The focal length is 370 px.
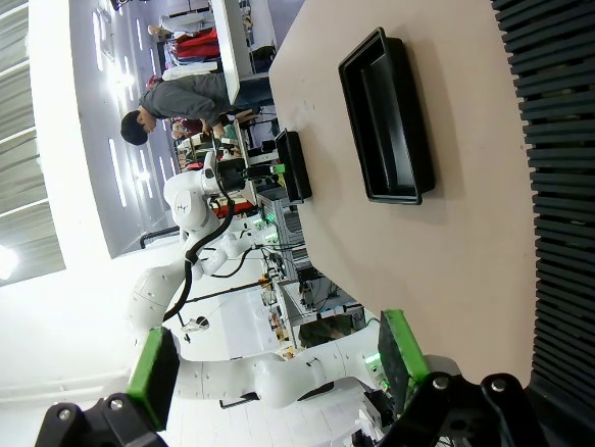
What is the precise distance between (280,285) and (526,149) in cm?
259.0

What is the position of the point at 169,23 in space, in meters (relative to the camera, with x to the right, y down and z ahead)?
(-2.033, -3.209, 5.099)

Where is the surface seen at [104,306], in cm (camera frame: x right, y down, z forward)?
(-226.5, 96.9, 386.6)

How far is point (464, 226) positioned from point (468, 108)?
0.381 ft

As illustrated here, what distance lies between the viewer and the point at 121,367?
389.6cm

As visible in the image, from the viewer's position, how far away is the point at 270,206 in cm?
278.0

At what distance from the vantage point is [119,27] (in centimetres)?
526.7

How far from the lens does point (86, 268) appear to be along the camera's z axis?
385.5 cm

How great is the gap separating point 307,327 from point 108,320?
2.52m

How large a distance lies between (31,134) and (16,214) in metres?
1.03

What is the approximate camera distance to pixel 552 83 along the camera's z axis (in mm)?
176

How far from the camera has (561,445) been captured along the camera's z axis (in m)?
0.18

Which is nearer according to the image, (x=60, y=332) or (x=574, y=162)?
(x=574, y=162)

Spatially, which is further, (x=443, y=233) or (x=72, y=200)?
(x=72, y=200)

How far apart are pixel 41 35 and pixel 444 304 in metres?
5.15

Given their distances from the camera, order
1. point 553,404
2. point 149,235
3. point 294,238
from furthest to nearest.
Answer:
1. point 149,235
2. point 294,238
3. point 553,404

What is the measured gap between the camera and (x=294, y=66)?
76.4 cm

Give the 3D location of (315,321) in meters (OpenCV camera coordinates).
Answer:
(0.144, 0.765, 2.805)

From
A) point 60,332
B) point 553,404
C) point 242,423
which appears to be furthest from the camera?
point 60,332

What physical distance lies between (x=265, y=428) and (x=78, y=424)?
3.72m

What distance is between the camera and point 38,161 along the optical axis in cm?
373.2

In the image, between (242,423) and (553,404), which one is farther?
(242,423)

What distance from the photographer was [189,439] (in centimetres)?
317.9
